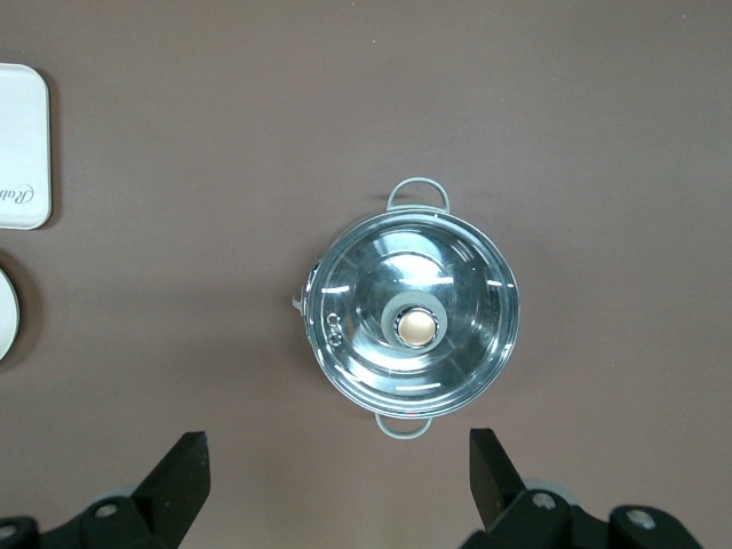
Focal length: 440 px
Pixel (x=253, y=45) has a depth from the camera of 590 mm.
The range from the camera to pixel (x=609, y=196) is 608 mm.
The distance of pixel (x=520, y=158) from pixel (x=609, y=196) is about 134 mm.
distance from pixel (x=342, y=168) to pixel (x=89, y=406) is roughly 513 mm
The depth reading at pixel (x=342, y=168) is 608 mm.
